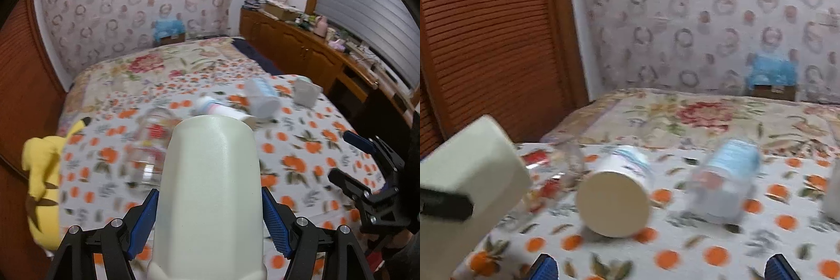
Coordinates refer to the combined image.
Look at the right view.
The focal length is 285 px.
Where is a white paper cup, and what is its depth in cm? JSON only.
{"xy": [615, 201], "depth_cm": 24.4}
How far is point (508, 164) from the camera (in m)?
0.171
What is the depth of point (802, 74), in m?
1.758
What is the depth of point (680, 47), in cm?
196.5
